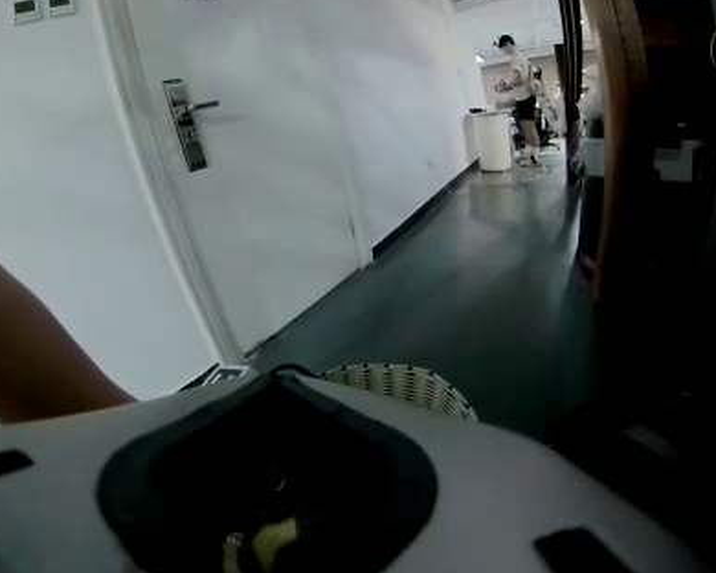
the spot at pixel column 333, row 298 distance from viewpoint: 1.443 meters
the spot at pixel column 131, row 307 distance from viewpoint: 0.693 meters
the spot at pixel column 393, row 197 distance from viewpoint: 1.864 meters
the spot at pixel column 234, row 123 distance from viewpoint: 0.846 meters
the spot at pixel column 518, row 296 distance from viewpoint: 1.249 meters
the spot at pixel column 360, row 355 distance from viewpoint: 1.089 meters
